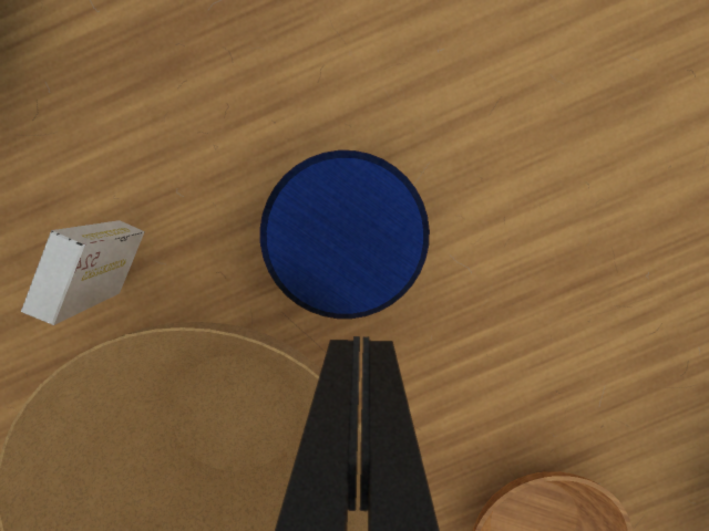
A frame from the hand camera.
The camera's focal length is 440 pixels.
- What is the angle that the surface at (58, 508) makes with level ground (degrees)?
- 68 deg
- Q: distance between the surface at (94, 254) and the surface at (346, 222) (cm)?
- 12 cm
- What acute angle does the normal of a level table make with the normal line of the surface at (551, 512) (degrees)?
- 0 deg
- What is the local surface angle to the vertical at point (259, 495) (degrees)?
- 39 deg
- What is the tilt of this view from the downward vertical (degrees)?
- 10 deg
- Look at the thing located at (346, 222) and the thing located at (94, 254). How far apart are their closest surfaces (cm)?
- 7 cm
